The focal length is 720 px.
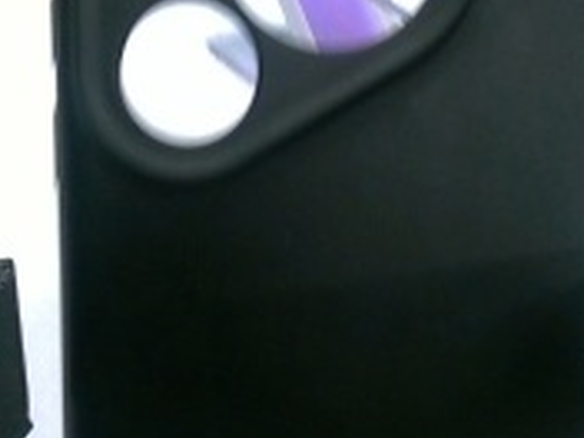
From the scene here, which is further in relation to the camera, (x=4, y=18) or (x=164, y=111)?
(x=4, y=18)

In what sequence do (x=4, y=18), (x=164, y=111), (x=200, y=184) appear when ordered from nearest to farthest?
(x=200, y=184)
(x=164, y=111)
(x=4, y=18)

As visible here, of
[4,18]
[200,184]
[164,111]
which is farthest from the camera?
[4,18]

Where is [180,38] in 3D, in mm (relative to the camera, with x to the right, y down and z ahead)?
(-60, -96, 393)

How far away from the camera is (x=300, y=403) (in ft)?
0.265

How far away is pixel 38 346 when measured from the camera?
0.218 metres

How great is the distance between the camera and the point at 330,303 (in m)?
0.083

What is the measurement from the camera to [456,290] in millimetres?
85

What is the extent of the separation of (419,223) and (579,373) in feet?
0.084

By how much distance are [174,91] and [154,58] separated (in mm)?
30

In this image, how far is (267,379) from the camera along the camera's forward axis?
82 mm

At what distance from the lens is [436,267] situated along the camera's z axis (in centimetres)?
8.5

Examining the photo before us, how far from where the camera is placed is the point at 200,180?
81 mm

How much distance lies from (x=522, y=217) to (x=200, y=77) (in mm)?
298

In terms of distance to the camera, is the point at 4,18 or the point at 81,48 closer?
the point at 81,48

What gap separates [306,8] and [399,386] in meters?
0.296

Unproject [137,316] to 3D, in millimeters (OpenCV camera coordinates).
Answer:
(-19, 12, 88)

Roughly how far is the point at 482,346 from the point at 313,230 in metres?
0.024

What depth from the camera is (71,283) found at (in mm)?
87

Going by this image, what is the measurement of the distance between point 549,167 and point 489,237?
0.037ft

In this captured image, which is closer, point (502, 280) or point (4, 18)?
point (502, 280)

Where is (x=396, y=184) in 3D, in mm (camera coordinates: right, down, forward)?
(12, -4, 85)

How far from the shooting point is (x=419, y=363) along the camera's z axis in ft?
0.272
